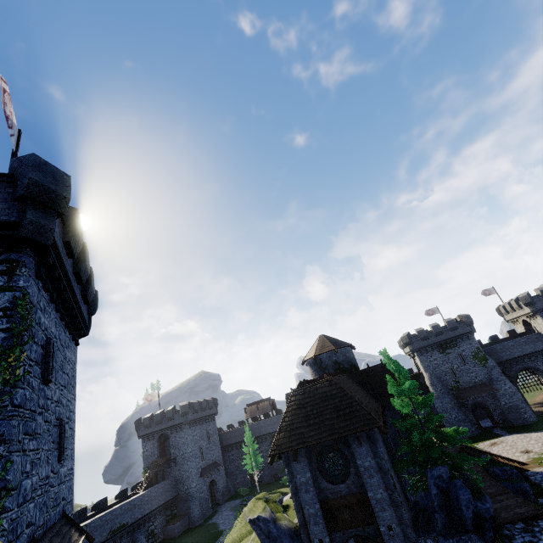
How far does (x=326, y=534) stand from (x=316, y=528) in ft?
1.93

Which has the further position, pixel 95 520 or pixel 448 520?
pixel 95 520

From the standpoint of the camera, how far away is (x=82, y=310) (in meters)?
15.4

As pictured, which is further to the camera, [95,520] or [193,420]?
[193,420]

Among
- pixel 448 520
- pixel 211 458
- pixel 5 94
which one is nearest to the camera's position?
pixel 5 94

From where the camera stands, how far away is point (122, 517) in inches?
1380

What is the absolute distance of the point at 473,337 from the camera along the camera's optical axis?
153 ft

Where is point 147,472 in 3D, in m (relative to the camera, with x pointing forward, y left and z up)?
(47.22, 21.62, -34.90)

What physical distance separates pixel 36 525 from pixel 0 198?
1002 centimetres

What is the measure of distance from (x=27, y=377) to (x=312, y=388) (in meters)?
15.7

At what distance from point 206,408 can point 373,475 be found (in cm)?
4591

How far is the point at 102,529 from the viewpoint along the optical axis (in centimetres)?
3250

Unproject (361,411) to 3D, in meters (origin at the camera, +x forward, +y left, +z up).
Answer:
(16.36, -5.39, -8.41)

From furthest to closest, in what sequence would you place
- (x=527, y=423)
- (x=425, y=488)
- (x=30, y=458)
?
1. (x=527, y=423)
2. (x=425, y=488)
3. (x=30, y=458)

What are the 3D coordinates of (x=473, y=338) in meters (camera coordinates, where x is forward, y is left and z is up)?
(46.44, -34.61, -11.39)

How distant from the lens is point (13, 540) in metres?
6.48

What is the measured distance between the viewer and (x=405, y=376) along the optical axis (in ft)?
60.3

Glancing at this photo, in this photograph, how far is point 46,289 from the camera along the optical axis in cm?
1002

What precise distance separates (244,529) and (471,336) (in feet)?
148

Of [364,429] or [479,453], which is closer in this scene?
[364,429]

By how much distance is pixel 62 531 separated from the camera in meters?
9.80

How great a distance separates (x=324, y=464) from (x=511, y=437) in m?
36.4

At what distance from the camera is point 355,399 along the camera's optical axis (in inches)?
669
